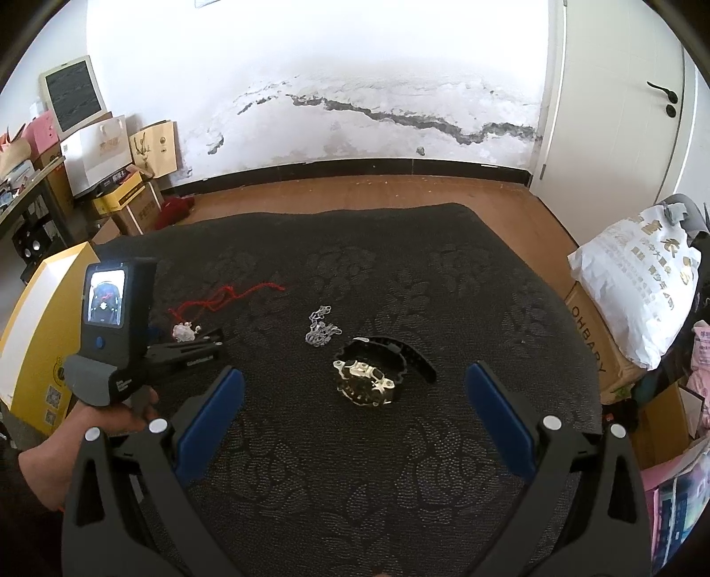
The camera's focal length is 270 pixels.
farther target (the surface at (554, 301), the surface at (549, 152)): the surface at (549, 152)
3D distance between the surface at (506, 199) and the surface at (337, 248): 1.401 m
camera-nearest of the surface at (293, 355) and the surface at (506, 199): the surface at (293, 355)
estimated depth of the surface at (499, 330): 0.275 m
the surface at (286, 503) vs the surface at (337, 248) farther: the surface at (337, 248)
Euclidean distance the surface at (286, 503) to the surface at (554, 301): 0.392 m
